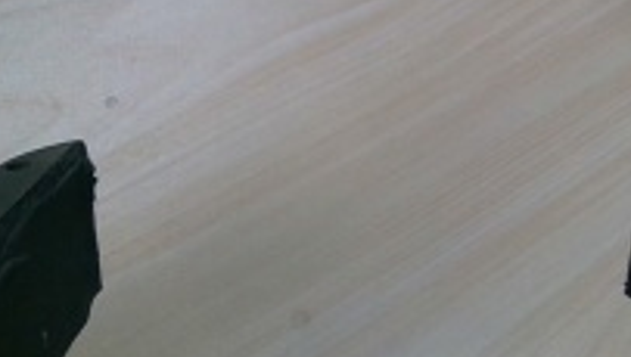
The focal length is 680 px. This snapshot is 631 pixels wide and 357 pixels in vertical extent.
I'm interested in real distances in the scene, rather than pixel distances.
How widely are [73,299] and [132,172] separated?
10.4 centimetres

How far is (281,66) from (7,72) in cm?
8.0

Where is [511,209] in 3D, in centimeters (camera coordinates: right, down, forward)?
(7.0, 1.1, 24.5)

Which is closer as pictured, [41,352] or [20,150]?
[41,352]

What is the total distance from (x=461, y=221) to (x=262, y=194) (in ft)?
0.240

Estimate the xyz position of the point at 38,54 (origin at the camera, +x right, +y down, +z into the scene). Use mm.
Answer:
(-77, -34, 183)

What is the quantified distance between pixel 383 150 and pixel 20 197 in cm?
15.8

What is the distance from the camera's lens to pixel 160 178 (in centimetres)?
19.4

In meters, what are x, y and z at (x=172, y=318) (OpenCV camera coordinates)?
(-0.041, 0.039, 0.193)

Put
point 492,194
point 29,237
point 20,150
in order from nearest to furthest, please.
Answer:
point 29,237
point 20,150
point 492,194

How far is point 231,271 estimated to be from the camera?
201mm

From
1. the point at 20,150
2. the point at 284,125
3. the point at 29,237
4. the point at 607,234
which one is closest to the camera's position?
the point at 29,237

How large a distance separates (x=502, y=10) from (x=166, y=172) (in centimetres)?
14.0

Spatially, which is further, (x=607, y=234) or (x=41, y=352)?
(x=607, y=234)

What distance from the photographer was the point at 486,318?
23.7 cm

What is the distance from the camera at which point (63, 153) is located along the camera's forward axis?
0.091 meters

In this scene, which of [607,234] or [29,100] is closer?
[29,100]

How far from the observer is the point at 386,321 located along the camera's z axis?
8.70 inches

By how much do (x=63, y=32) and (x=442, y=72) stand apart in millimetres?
127

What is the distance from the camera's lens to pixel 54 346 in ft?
0.279

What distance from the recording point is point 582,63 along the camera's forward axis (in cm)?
26.6

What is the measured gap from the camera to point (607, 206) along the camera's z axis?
0.264m

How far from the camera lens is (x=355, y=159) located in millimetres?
221
